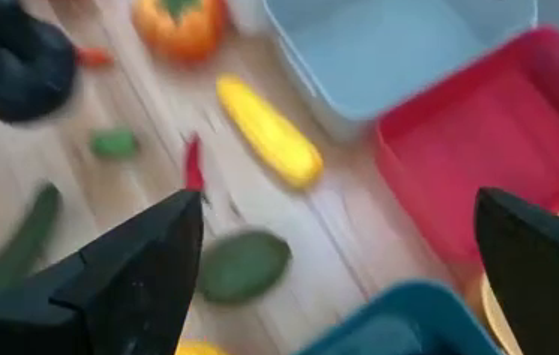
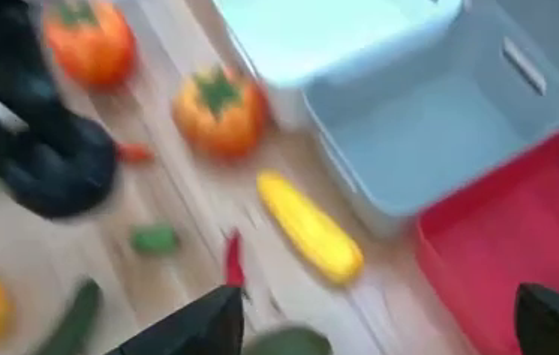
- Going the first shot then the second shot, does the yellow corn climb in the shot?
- No
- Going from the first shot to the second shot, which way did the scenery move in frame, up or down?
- Down
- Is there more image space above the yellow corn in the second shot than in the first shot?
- Yes
